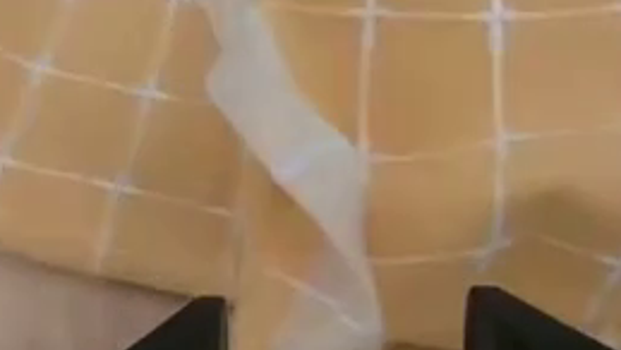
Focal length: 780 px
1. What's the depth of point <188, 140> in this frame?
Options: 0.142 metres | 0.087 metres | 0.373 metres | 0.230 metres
0.230 metres
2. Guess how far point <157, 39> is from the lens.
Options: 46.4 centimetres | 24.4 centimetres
24.4 centimetres
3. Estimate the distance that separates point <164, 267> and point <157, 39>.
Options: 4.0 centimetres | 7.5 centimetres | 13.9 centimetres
7.5 centimetres
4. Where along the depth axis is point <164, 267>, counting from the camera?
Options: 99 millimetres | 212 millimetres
212 millimetres
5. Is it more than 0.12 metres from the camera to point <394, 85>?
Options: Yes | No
Yes
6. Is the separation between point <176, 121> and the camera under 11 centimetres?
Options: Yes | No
No
